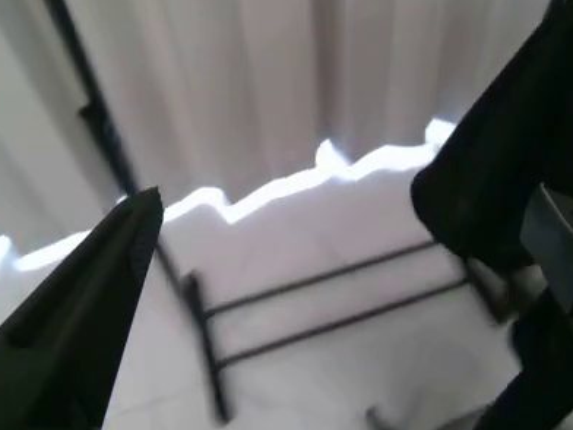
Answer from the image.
Quick sanity check: the spot at pixel x=404, y=420 more than 100 inches out from the camera?
No.
The spot at pixel x=179, y=56 to the spot at pixel x=402, y=402, how far?
36.9 inches.
Depth to the spot at pixel x=59, y=85, please.
41.3 inches.
What depth does the camera see the spot at pixel x=402, y=402 at?
42.6 inches.
Can you tell how far the spot at pixel x=236, y=22 is from the camera?
41.7 inches.
Give me the depth of the spot at pixel x=179, y=56.
42.4 inches.
Where along the depth axis is the spot at pixel x=13, y=60, counting from the camera?
37.8 inches.
